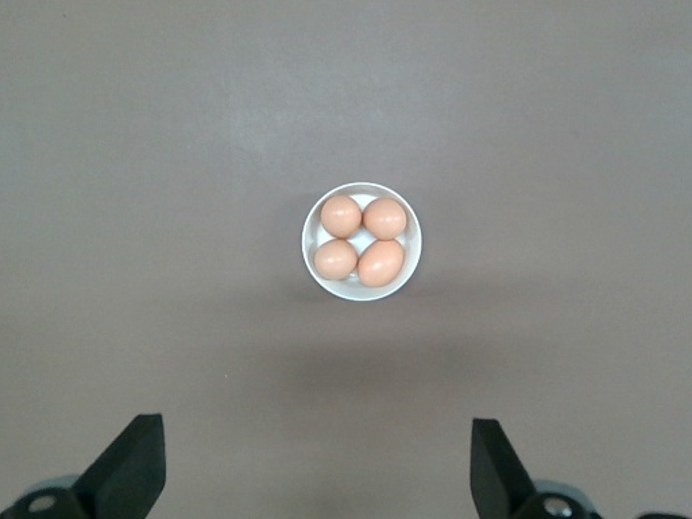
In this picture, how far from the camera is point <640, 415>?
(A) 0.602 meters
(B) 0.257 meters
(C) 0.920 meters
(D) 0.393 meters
(A) 0.602 meters
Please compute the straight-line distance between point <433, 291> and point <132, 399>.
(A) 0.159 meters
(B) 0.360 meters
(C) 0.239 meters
(B) 0.360 meters
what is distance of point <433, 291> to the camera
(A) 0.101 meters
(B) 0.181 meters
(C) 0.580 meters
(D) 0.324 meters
(C) 0.580 meters
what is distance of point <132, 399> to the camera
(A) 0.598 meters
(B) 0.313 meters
(A) 0.598 meters
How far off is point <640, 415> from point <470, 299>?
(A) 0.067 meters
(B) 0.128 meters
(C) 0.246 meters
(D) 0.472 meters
(C) 0.246 meters
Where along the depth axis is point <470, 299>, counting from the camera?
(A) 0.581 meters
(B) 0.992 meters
(A) 0.581 meters
